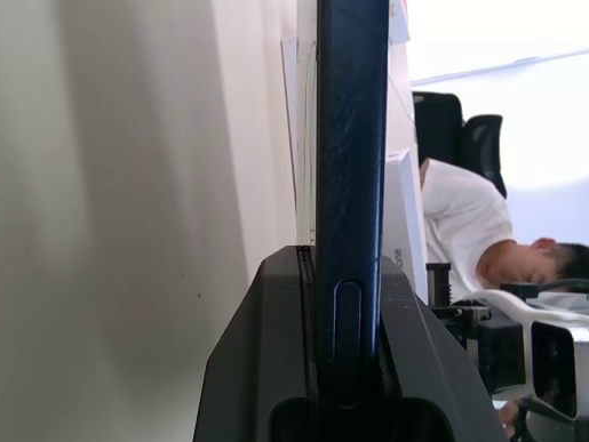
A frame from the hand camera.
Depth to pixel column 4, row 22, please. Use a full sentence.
The distance from the camera to pixel column 4, row 22 is 8.9 centimeters.
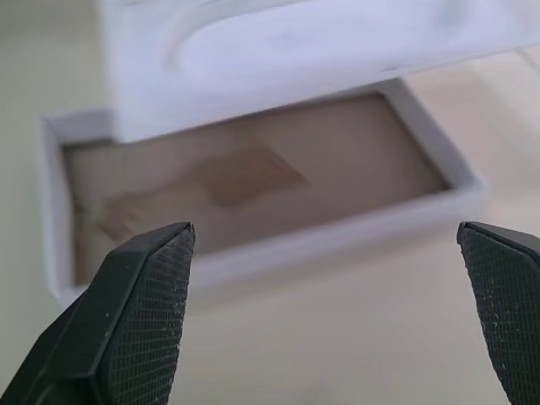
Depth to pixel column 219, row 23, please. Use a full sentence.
The distance from the camera to pixel column 219, row 23 is 20.2 centimeters.
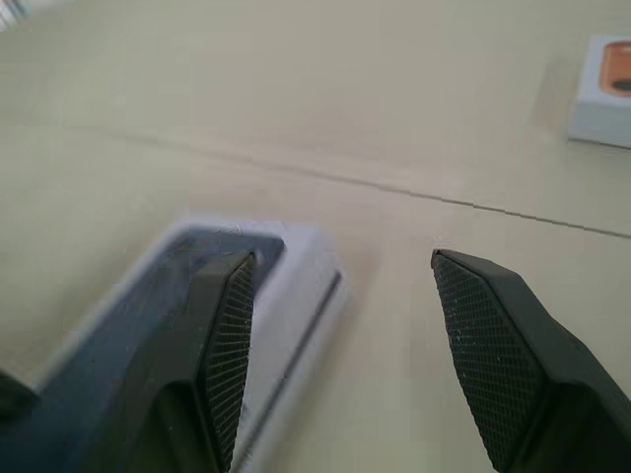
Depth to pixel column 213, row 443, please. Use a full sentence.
The distance from the camera to pixel column 213, row 443 is 6.4 centimeters.
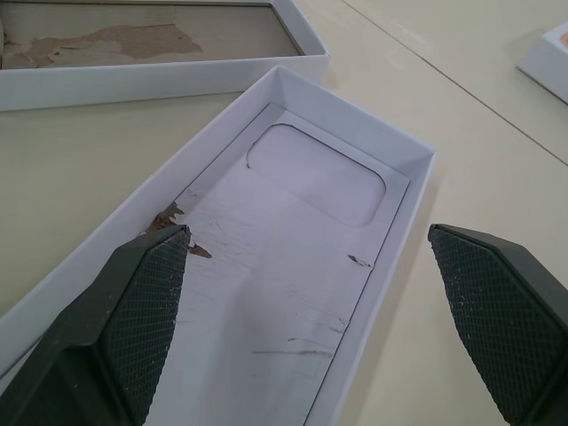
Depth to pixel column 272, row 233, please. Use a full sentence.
The distance from the camera to pixel column 272, row 233 is 17.1 centimeters.
